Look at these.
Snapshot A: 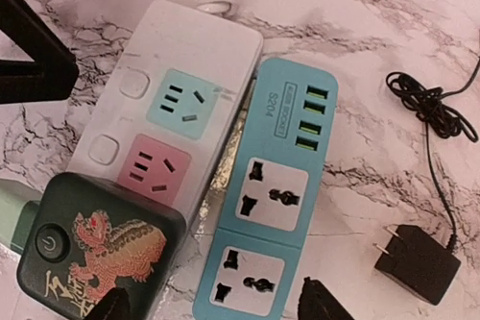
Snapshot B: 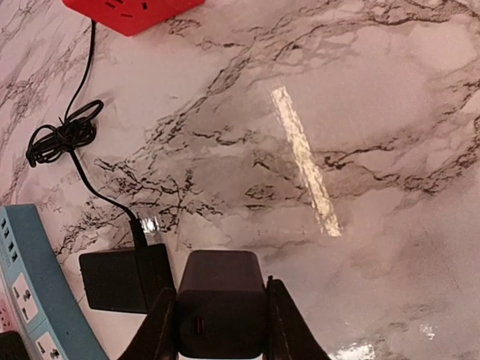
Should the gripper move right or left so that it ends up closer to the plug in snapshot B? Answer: left
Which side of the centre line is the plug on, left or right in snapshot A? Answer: right
